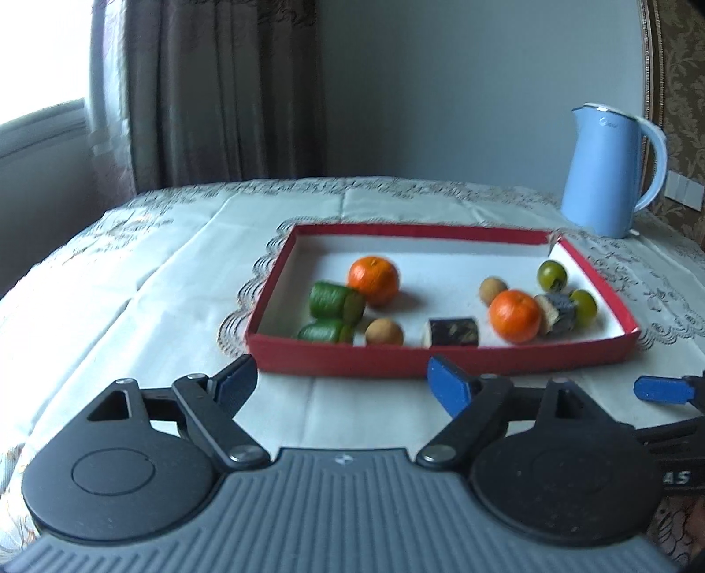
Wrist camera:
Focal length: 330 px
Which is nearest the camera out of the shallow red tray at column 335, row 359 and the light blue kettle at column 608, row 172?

It's the shallow red tray.

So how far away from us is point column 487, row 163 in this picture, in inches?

The depth is 43.2 inches.

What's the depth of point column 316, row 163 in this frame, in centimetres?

It's roughly 134.4 centimetres from the lens.

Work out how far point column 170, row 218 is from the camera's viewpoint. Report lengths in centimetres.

48.7 centimetres.

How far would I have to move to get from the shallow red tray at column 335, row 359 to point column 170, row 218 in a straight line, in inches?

Estimated: 16.9 inches.

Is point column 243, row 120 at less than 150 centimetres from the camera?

Yes.

